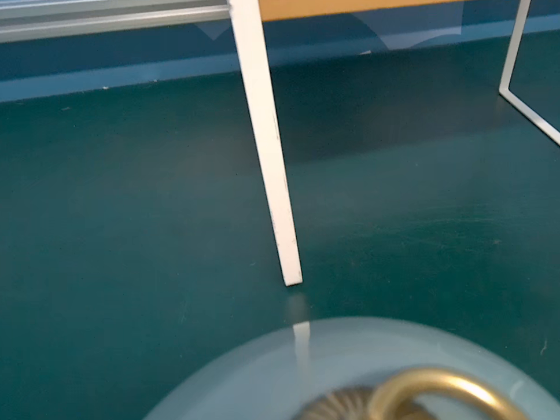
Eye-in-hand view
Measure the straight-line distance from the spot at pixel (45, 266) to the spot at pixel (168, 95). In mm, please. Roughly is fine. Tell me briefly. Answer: Approximately 236 millimeters.
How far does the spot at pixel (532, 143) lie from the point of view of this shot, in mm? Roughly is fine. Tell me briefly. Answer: Roughly 329 millimeters from the viewpoint.
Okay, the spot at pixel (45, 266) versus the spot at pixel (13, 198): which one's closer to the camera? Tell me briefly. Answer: The spot at pixel (45, 266) is in front.
